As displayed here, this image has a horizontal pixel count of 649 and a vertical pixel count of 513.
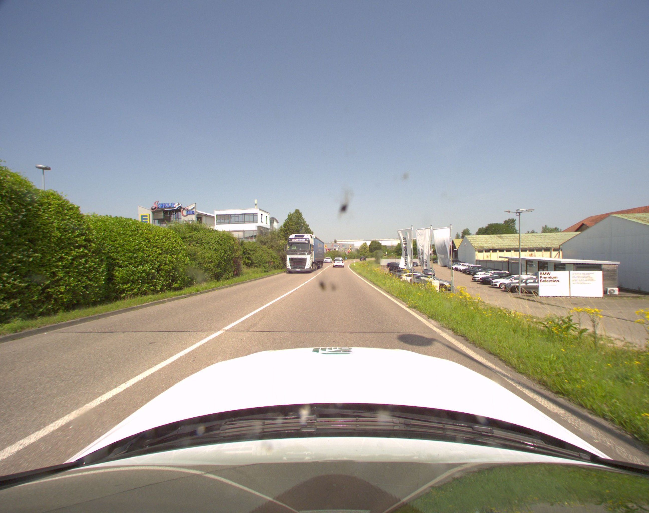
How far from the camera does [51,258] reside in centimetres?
621

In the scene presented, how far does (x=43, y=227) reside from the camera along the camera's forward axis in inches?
240

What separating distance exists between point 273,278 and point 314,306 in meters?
12.2

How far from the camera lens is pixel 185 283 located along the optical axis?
11.2m

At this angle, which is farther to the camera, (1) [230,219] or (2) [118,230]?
(1) [230,219]

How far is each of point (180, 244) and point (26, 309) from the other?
5890 mm

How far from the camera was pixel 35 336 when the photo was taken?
17.1ft

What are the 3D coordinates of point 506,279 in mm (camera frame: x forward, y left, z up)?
(25716, -18788, -2559)

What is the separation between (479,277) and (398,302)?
98.5ft

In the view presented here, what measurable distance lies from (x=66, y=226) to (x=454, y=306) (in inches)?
417

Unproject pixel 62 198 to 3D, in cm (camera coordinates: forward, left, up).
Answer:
(689, 757, 158)

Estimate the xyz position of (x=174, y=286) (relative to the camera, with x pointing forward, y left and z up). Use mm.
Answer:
(10456, 6644, -1337)

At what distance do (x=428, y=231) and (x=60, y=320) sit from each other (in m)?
21.9

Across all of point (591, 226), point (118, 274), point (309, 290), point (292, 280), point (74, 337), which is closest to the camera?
point (74, 337)

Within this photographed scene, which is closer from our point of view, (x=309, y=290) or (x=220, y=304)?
(x=220, y=304)

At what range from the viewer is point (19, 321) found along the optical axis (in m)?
5.79

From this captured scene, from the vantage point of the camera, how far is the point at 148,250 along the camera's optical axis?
30.9ft

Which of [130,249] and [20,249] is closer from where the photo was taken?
[20,249]

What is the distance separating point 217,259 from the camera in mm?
14150

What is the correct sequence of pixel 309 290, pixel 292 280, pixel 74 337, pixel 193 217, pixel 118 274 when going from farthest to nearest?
1. pixel 193 217
2. pixel 292 280
3. pixel 309 290
4. pixel 118 274
5. pixel 74 337

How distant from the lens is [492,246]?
55.5 metres

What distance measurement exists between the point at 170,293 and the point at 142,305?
6.14 feet

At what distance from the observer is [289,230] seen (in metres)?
47.7
